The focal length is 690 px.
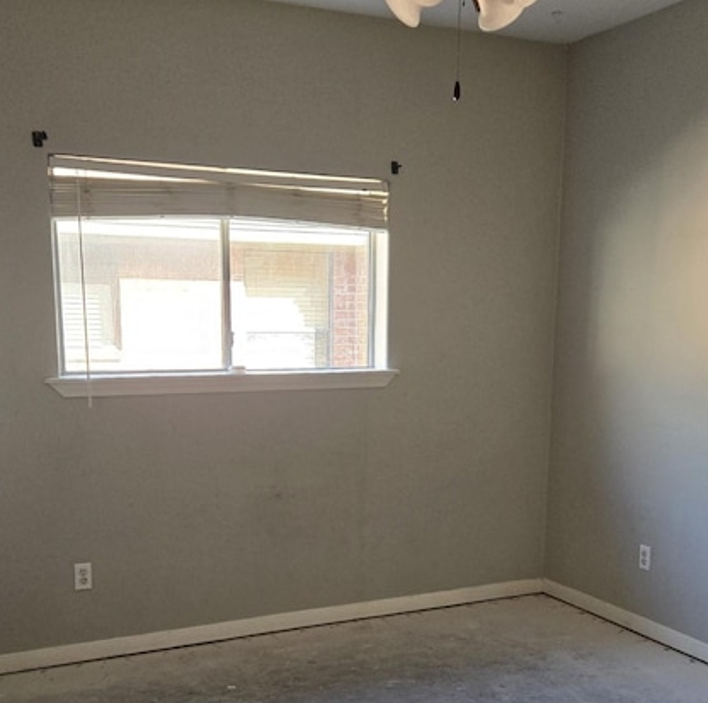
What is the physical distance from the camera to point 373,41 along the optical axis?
308 centimetres

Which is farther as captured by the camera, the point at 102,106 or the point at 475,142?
the point at 475,142

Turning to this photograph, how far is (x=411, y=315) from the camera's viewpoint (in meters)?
3.33

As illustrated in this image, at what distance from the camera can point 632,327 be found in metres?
3.23

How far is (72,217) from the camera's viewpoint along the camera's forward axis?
2.74 meters

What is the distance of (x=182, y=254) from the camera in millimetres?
2984

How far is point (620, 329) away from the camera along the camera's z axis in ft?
10.8

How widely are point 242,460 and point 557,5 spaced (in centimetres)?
243

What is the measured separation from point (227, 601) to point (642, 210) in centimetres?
259

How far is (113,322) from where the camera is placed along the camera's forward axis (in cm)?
293

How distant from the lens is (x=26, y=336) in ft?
9.06

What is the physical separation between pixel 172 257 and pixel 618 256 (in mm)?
2070

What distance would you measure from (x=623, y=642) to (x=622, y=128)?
2.35 meters

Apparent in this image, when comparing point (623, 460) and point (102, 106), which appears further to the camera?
point (623, 460)

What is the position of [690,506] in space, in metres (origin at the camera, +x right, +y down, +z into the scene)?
(1.44, 0.65, 3.04)

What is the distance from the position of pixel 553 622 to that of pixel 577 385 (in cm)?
113

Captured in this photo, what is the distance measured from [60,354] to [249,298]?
0.81 meters

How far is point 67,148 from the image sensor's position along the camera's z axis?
2.69m

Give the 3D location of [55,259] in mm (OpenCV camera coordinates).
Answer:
(-1205, -376, 2771)

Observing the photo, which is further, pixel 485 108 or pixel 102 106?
pixel 485 108

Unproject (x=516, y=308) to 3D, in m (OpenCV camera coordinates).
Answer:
(0.83, -0.23, 3.54)
